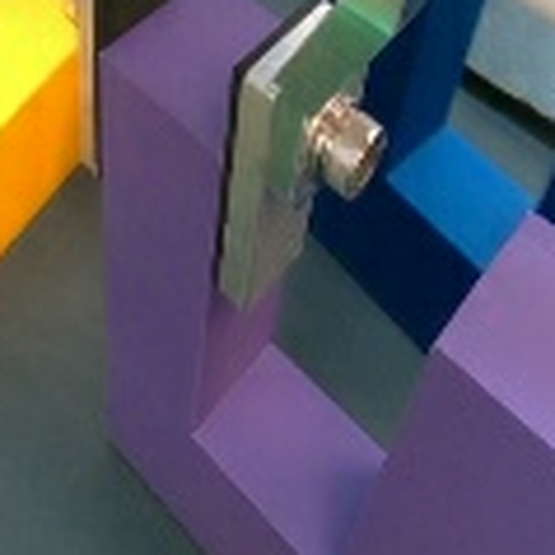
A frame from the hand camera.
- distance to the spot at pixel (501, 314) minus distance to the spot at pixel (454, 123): -174 millimetres.
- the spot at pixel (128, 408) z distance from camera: 199 millimetres.
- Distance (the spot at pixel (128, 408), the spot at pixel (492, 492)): 106 millimetres.
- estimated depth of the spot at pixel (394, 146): 222 millimetres.
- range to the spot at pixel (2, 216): 226 millimetres.
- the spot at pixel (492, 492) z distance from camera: 124 millimetres.
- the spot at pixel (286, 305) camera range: 242 millimetres.
